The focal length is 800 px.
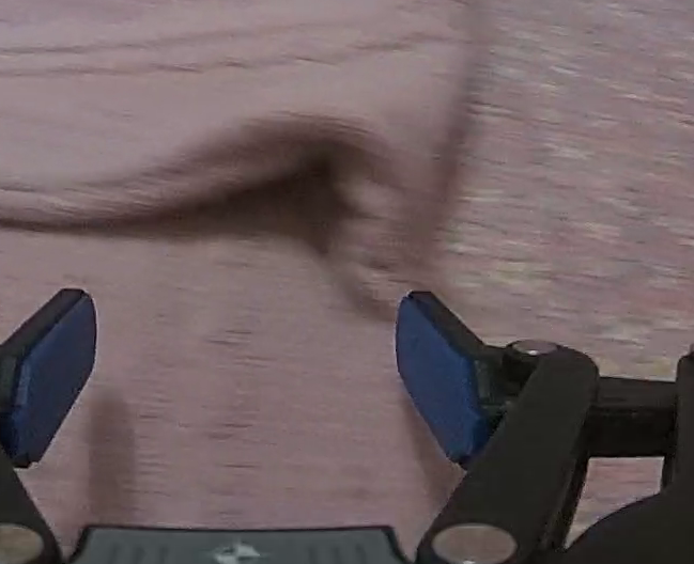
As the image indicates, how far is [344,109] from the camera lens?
219 mm

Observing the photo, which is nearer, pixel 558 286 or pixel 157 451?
pixel 157 451

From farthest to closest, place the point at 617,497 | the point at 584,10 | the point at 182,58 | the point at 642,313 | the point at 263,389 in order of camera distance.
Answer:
1. the point at 584,10
2. the point at 182,58
3. the point at 642,313
4. the point at 263,389
5. the point at 617,497

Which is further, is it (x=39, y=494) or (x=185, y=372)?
(x=185, y=372)

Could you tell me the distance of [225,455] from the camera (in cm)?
17.2

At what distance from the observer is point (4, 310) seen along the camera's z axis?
0.632ft

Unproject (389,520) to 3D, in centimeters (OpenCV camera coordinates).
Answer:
(1.0, 5.1, 16.3)

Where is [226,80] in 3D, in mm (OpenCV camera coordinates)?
(-38, -63, 243)

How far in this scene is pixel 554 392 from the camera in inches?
3.54

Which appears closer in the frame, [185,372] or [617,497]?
[617,497]

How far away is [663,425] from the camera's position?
9.2cm

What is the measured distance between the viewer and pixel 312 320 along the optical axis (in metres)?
0.195

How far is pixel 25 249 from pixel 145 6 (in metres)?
0.126

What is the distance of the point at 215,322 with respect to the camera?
0.194 m

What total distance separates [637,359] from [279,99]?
124 millimetres

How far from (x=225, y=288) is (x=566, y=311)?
0.292ft

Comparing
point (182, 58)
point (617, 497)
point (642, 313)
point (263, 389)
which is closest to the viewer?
point (617, 497)

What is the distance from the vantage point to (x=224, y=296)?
0.199 metres

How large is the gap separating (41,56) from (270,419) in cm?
16.7

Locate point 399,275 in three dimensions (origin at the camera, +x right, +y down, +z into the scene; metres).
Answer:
(0.013, -0.002, 0.197)

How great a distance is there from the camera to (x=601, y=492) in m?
0.160

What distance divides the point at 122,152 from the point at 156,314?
0.168 feet

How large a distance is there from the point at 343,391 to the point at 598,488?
62 millimetres
